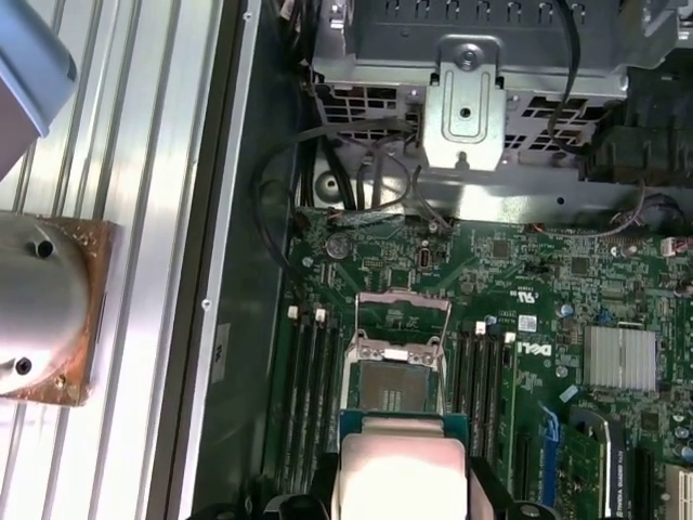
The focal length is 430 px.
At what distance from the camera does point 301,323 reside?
1.055ft

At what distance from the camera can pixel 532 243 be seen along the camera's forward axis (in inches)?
12.79

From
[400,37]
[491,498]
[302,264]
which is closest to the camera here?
[491,498]

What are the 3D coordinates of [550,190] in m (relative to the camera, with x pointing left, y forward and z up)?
(-0.157, 0.330, 0.059)

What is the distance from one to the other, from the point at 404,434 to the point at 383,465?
0.60 inches

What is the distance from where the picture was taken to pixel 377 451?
14.1 cm

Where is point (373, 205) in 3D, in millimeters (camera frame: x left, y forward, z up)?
(-20, 326, 46)

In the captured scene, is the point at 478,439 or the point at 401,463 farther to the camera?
the point at 478,439

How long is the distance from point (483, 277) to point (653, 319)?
0.423ft

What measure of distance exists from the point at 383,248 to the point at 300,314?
0.262 ft

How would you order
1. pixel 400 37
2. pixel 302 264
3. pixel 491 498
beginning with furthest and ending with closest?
pixel 302 264, pixel 400 37, pixel 491 498

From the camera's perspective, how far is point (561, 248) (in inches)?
12.72

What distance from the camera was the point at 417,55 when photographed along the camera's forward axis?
237 mm

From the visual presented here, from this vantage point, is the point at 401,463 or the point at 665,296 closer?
the point at 401,463

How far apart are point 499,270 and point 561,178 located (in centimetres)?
8.8

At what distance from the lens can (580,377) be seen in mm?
316

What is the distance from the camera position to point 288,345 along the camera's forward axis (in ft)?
1.052

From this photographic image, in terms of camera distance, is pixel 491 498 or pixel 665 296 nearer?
pixel 491 498

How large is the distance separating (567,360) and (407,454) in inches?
9.01

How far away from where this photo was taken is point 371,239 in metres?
0.326

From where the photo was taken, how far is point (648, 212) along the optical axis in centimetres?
32.1

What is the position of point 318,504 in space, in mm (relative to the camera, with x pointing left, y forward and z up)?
(8, 119, -66)

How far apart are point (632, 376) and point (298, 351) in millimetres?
245
